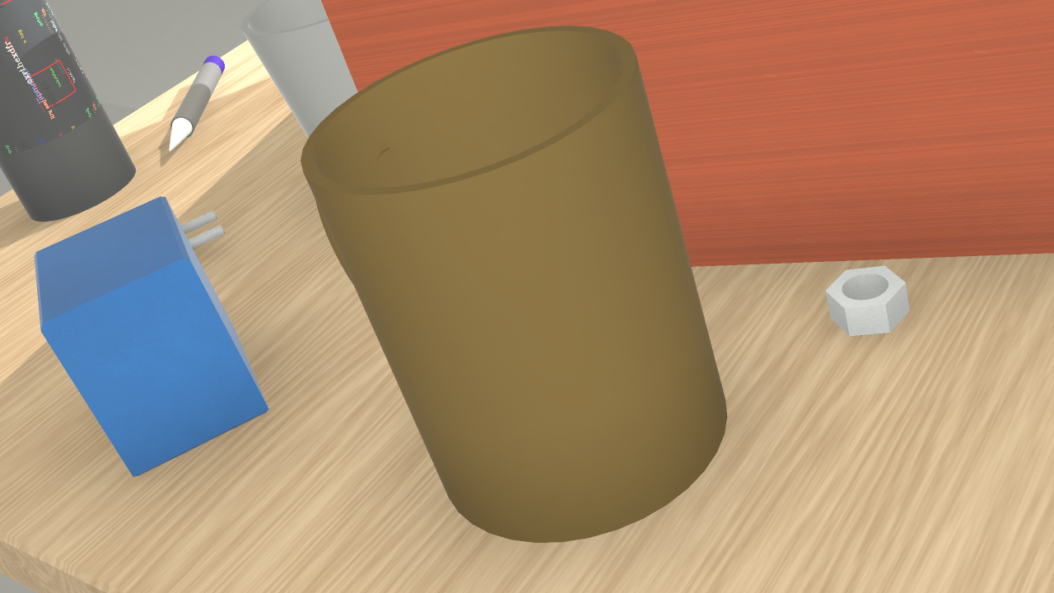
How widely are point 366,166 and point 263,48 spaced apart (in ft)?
0.610

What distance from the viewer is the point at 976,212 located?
1.100ft

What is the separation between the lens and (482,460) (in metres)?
0.286

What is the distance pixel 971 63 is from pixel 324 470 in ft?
0.716

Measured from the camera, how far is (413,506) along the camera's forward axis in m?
0.324

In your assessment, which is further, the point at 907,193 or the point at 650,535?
the point at 907,193

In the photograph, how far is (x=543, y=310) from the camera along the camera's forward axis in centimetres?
25.8

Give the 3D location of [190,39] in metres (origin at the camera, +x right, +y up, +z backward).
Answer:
(-1.019, 0.777, -3.499)

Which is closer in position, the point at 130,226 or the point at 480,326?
the point at 480,326

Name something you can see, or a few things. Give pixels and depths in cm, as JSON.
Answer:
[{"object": "nut", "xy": [868, 301], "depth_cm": 32.4}, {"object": "mug", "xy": [527, 278], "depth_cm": 25.3}]

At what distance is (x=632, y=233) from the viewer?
0.861 feet

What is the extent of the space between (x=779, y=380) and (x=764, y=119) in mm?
78

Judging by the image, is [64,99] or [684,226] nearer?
[684,226]

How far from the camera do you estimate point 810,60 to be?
326mm

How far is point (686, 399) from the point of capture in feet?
0.951

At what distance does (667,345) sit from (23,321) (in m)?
0.339

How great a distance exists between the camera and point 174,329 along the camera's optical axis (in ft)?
1.184

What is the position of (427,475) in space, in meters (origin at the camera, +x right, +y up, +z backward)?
(-0.029, -0.052, -0.334)
